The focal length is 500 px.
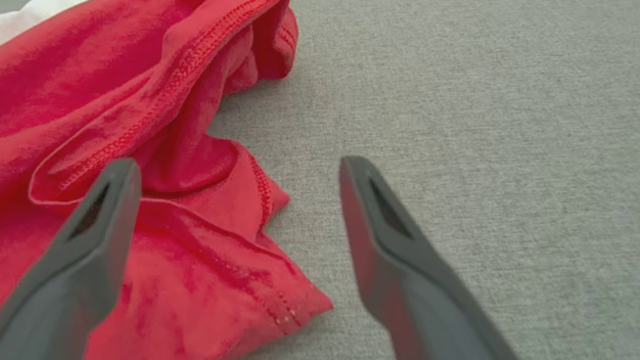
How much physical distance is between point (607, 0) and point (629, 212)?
0.599 ft

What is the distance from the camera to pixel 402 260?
0.279 feet

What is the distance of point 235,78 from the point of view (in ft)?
0.739

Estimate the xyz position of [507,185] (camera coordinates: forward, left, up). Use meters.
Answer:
(0.213, -0.071, -0.002)

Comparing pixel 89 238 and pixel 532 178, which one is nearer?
pixel 89 238

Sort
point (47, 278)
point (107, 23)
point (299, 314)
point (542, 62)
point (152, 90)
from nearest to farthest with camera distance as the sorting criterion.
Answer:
point (47, 278)
point (299, 314)
point (152, 90)
point (107, 23)
point (542, 62)

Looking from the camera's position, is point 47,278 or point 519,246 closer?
point 47,278

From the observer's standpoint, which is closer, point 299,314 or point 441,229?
point 299,314

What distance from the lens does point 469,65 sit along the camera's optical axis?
27.3 cm

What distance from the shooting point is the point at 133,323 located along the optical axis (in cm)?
16.2

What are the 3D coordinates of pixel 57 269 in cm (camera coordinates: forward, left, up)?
(7.4, 4.0, -1.4)

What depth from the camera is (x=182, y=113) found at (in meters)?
0.189

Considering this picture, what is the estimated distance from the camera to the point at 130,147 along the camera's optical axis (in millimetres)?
177

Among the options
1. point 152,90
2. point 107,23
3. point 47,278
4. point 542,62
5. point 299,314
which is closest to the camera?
point 47,278

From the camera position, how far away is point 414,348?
77 millimetres

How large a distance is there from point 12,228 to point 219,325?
0.314ft

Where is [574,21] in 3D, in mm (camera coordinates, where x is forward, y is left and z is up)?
(308, -142, 90)

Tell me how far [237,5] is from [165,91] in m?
0.045

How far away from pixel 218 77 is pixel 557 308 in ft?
0.460

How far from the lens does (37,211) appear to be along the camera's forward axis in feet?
0.604

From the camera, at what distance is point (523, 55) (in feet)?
0.921

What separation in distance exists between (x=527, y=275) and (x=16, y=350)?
16.3 cm

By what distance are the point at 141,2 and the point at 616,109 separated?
0.709ft
